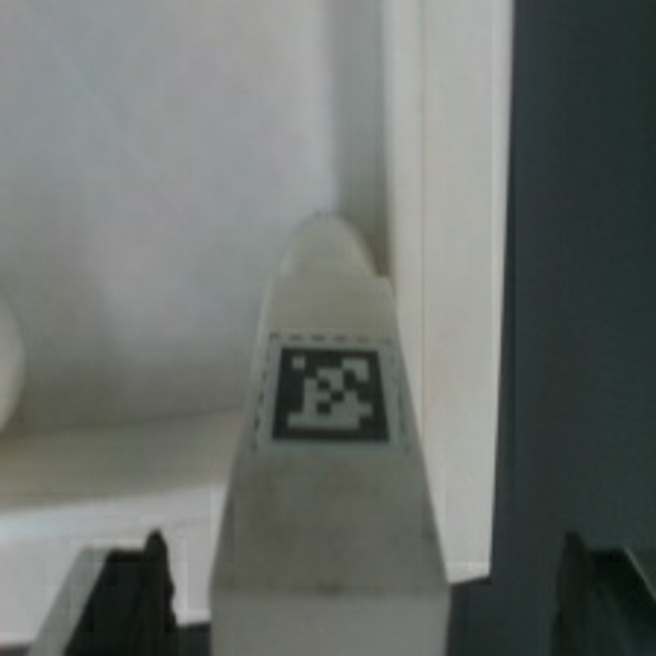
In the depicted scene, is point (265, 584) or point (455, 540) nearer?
point (265, 584)

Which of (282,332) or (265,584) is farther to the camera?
(282,332)

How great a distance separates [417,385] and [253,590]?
0.242 ft

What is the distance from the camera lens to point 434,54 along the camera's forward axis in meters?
0.109

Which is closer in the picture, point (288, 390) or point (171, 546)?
point (288, 390)

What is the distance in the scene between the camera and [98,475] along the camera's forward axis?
5.50 inches

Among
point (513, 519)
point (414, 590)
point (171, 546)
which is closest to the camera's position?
point (414, 590)

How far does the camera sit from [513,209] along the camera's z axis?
146 mm

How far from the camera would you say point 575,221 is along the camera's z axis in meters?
0.147

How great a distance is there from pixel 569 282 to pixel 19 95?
0.563ft

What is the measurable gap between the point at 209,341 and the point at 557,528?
13.1cm

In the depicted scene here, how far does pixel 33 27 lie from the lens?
0.130 meters

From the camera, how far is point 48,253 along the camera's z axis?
5.64 inches

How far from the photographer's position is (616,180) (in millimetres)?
145

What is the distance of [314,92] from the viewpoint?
13.5cm

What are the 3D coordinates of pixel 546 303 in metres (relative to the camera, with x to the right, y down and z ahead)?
(0.070, -0.004, 0.153)

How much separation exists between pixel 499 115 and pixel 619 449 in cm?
9.7

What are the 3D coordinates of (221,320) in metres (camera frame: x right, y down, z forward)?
(-0.036, 0.000, 0.148)

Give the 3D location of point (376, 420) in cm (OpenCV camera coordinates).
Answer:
(0.8, 1.0, 8.3)

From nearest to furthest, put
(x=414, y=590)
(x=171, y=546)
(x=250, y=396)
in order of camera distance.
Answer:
(x=414, y=590) < (x=250, y=396) < (x=171, y=546)

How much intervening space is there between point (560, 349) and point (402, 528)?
0.110 m

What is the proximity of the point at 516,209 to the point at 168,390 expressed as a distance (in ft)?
0.384

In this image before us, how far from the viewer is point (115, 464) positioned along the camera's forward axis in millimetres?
142
